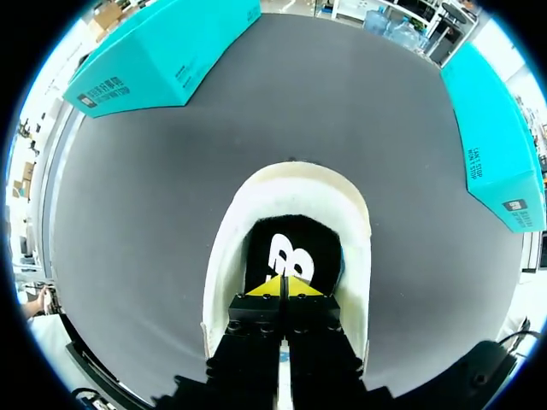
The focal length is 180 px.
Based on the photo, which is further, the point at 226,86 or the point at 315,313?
the point at 226,86

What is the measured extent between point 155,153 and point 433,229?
0.354m

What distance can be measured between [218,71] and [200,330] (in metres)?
0.336

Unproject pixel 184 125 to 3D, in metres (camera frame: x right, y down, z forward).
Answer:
(-0.124, -0.104, 0.177)

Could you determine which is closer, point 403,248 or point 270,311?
point 270,311

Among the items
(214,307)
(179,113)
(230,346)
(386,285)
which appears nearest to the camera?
(230,346)

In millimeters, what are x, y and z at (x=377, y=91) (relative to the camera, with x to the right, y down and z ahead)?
(124, -161, 181)

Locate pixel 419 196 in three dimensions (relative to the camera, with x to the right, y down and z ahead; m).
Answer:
(0.155, -0.016, 0.166)

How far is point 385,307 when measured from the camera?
15.4 centimetres

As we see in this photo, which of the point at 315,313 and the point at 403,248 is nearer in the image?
the point at 315,313

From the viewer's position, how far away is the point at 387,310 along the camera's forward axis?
153 millimetres

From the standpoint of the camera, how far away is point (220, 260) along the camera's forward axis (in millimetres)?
85

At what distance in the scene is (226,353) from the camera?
0.162 ft

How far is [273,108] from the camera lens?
0.177 meters

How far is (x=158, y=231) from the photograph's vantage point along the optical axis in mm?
164

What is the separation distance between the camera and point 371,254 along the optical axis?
161 mm

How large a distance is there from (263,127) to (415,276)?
0.238 meters

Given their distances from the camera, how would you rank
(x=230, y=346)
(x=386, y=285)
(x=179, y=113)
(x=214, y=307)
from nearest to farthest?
(x=230, y=346)
(x=214, y=307)
(x=386, y=285)
(x=179, y=113)

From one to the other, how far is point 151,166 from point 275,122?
0.159 m

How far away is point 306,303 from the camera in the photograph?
78mm

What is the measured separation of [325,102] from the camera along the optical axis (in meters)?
0.178

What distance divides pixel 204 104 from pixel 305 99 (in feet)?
0.406

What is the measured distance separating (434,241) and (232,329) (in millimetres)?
226
